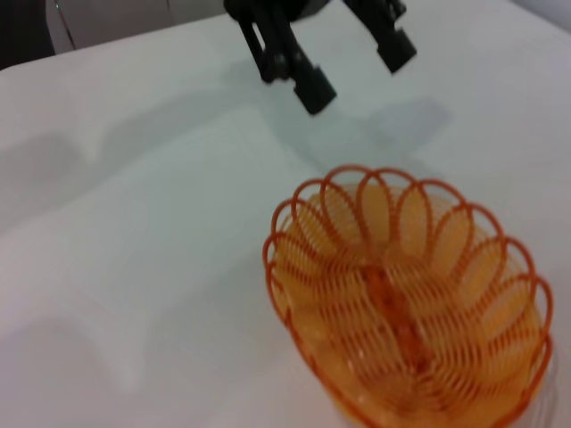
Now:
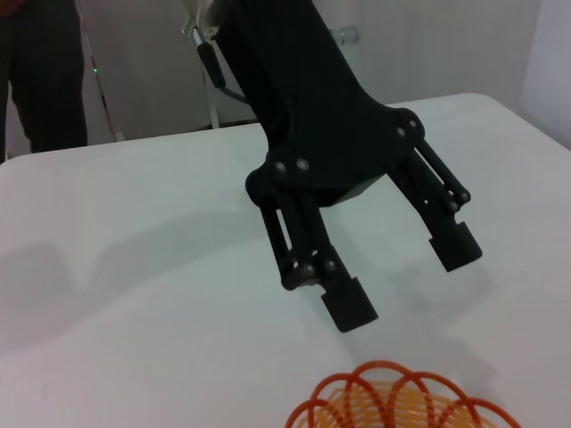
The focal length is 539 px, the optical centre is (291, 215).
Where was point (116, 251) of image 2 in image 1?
[116, 133]
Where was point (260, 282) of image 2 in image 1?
[247, 142]
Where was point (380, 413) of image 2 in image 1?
[351, 208]
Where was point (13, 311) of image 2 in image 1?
[36, 187]
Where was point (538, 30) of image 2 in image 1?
out of view
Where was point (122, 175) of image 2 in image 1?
[109, 71]
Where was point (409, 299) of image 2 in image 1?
[378, 139]
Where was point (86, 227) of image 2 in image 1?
[85, 117]
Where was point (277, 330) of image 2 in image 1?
[265, 175]
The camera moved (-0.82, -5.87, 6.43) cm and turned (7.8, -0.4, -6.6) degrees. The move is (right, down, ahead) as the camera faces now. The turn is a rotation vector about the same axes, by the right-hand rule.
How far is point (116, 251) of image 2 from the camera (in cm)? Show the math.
Match in image 1: (116, 133)
Lens distortion: small
With the camera's turn undone = (116, 133) rotated by (-7.8, 0.4, 6.6) degrees = (129, 188)
Disparity in y = 188 − 251 = -63 px
Pixels from centre = 188 − 215 = -27 px
Depth = (focal length × move down − pixels from centre × move ahead) / disparity = (539 × (-5.87) − (-27) × 6.43) / (-63) = (-3163.93 − (-173.61)) / (-63) = -2990.32 / (-63) = 47.5 cm
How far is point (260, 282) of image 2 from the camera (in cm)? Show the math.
Match in image 1: (247, 142)
Lens distortion: small
With the camera's turn undone = (247, 142) rotated by (-7.8, 0.4, 6.6) degrees = (256, 211)
Disparity in y = 211 − 282 = -71 px
Pixels from centre = 211 − 215 = -4 px
Depth = (focal length × move down − pixels from centre × move ahead) / disparity = (539 × (-5.87) − (-4) × 6.43) / (-71) = (-3163.93 − (-25.72)) / (-71) = -3138.21 / (-71) = 44.2 cm
